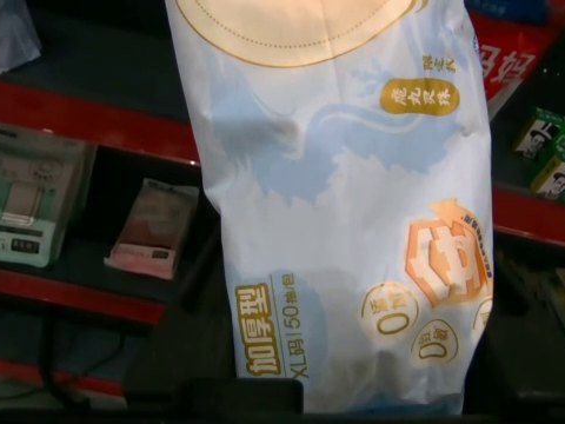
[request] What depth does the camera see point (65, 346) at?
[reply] ~39.9in
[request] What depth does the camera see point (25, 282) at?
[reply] ~29.4in
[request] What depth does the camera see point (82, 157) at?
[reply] ~29.8in
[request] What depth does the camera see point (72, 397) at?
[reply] ~39.2in
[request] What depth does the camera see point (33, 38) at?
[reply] ~16.3in
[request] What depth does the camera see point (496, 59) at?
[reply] ~12.8in
